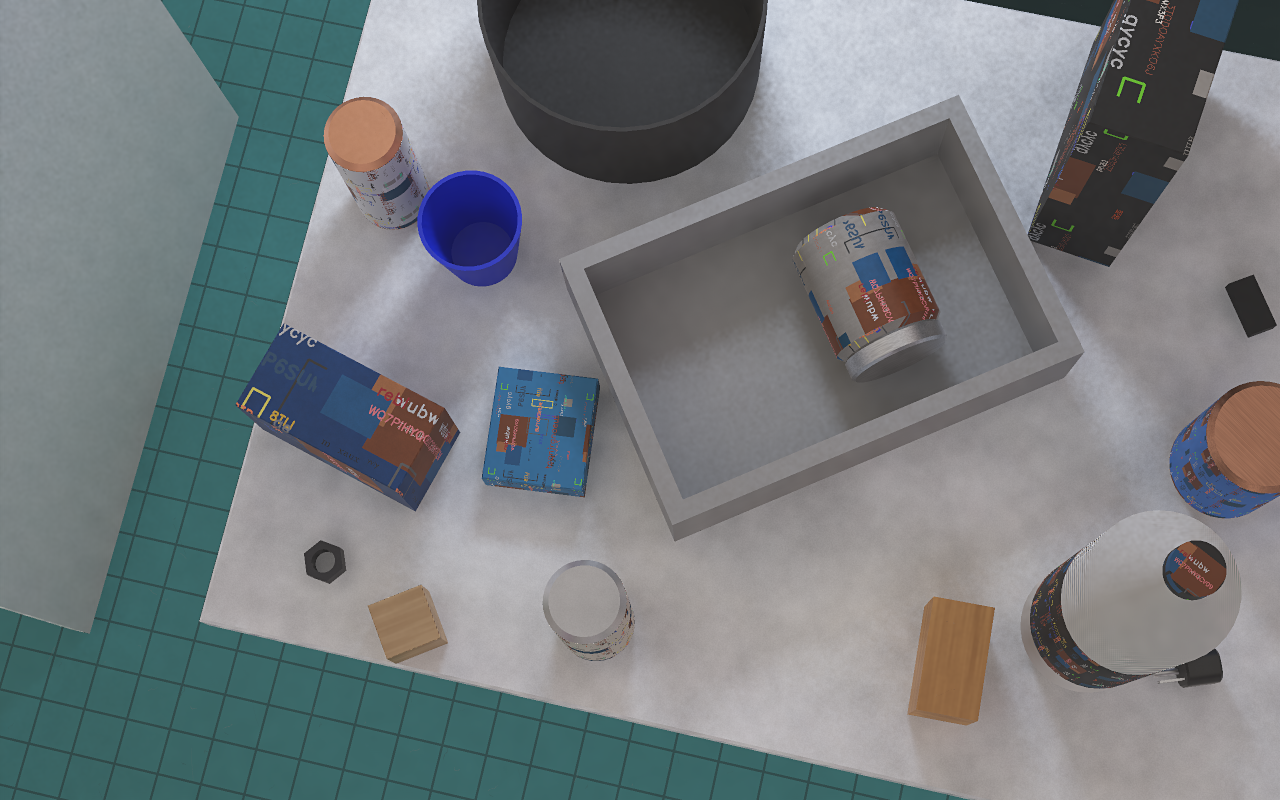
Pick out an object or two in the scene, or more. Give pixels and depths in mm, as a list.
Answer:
- bottle [1132, 603]: 1043 mm
- can [1231, 453]: 1213 mm

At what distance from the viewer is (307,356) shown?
1278 mm

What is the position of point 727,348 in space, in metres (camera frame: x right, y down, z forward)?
(0.063, -0.037, 1.351)

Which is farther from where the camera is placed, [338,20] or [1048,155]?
[338,20]

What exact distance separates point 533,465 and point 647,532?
3.68 inches

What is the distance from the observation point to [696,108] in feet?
4.176

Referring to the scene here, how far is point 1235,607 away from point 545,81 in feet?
2.079

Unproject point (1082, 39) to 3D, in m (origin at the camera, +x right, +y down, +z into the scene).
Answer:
(0.327, -0.266, 1.395)

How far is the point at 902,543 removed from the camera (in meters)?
1.319

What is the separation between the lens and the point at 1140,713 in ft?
4.223

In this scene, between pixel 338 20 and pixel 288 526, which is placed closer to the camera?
pixel 288 526

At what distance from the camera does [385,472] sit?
4.130 feet

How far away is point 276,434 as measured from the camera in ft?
4.363

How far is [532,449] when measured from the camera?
1.315m

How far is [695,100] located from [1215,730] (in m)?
0.576

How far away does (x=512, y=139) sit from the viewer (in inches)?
54.92

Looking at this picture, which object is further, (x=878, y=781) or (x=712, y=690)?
(x=878, y=781)

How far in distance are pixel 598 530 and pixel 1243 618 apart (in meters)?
0.449
